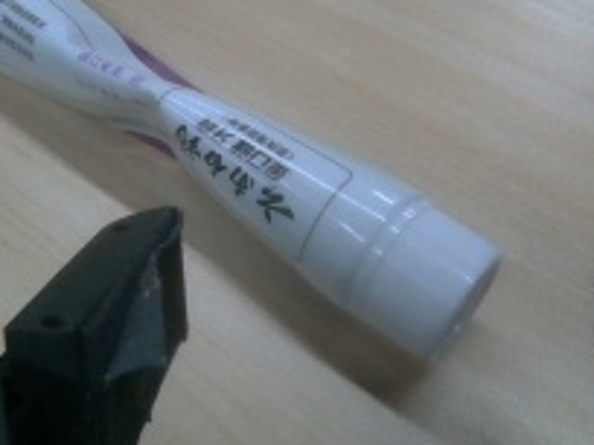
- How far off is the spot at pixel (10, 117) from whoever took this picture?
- 19 centimetres
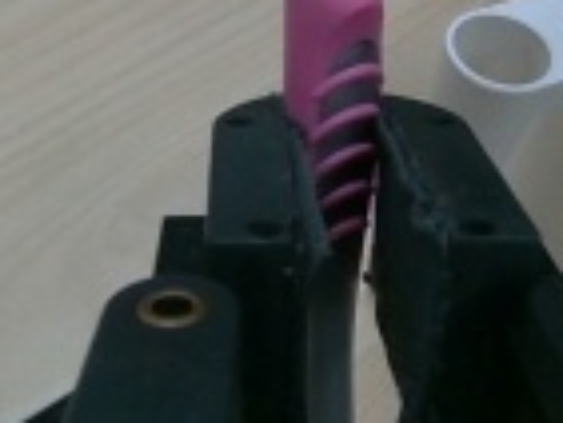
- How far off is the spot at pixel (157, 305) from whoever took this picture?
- 7 centimetres
